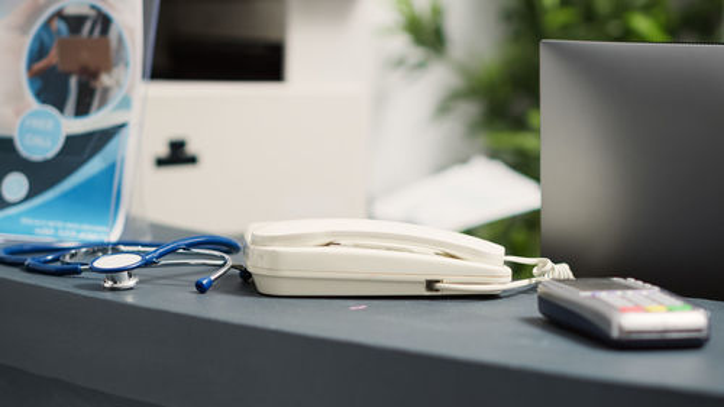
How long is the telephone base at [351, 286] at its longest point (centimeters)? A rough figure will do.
approx. 20 centimeters
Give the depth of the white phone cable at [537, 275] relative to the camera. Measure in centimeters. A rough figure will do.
approx. 107 centimeters
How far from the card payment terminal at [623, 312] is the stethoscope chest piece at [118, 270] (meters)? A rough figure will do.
approx. 0.41 meters
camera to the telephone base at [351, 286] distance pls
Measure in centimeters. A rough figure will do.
approx. 102 centimeters
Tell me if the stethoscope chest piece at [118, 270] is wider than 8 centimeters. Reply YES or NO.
NO
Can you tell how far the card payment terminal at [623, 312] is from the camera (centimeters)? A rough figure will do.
approx. 89 centimeters
